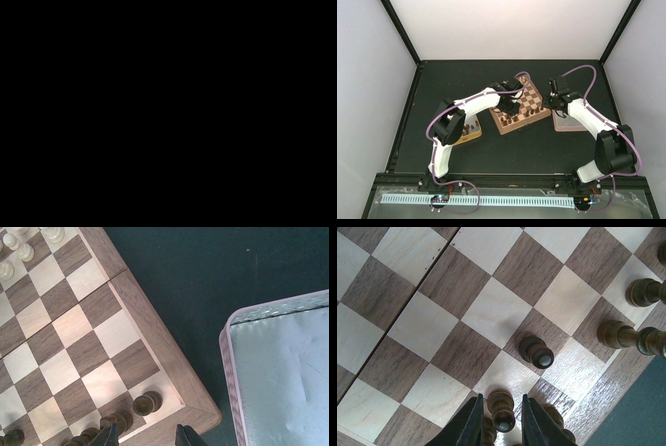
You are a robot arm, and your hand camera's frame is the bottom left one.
What is the fingertip distance to the pink-rimmed tin at (285, 392)? Use a full sentence.

The pink-rimmed tin at (285, 392) sits 137 mm from the gripper's fingertips.

